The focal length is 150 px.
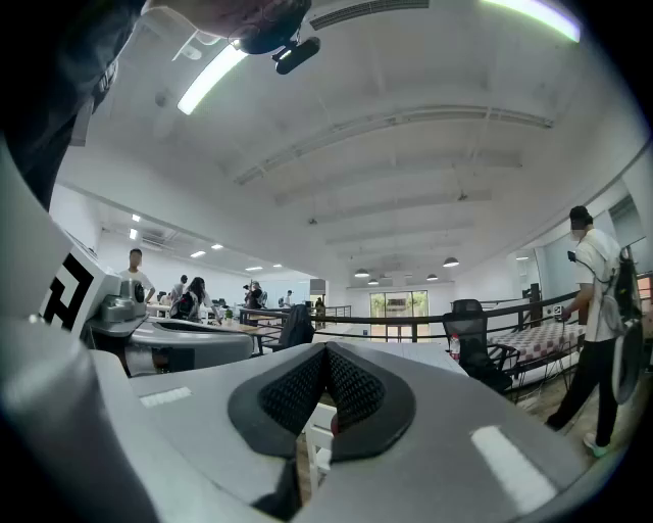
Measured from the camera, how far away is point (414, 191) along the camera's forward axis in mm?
3056

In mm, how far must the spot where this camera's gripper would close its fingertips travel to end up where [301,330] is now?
1819

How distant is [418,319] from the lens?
1.520 meters

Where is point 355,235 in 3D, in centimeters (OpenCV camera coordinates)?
(96.0, -97.2, 498.4)

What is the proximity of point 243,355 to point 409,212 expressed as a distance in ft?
15.087

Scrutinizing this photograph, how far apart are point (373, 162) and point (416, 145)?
80.5 cm

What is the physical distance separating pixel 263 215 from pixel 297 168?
133.0cm

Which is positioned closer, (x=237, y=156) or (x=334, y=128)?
(x=334, y=128)

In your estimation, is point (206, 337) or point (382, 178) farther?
point (382, 178)

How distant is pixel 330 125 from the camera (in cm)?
159.3

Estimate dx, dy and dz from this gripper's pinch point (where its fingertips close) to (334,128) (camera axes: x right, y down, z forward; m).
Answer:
(0.107, -1.858, 1.531)

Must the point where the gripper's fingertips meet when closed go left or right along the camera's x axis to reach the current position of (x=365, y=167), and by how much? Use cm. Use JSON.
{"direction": "right", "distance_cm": 74.0}

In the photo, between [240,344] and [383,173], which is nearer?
[240,344]

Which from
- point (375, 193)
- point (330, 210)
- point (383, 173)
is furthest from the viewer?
point (330, 210)

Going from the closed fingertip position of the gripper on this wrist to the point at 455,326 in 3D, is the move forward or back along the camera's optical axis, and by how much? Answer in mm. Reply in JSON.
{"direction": "forward", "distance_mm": 1093}

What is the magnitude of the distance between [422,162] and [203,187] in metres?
3.925

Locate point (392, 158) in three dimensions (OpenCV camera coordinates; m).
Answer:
(1.173, -1.892, 2.306)

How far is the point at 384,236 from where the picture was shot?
477.8 cm

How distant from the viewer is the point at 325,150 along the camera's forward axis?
2181 mm

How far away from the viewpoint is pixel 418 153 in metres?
2.104

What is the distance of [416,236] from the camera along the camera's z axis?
471.3 centimetres

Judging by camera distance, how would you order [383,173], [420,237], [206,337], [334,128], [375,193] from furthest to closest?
[420,237] → [375,193] → [383,173] → [334,128] → [206,337]

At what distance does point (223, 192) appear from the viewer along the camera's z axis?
7.800ft

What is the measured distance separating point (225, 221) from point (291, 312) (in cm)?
208.4

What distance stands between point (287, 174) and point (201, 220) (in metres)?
1.744

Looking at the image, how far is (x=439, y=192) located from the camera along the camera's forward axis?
295.5cm

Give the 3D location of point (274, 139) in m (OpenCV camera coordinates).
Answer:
(-0.728, -1.770, 1.757)
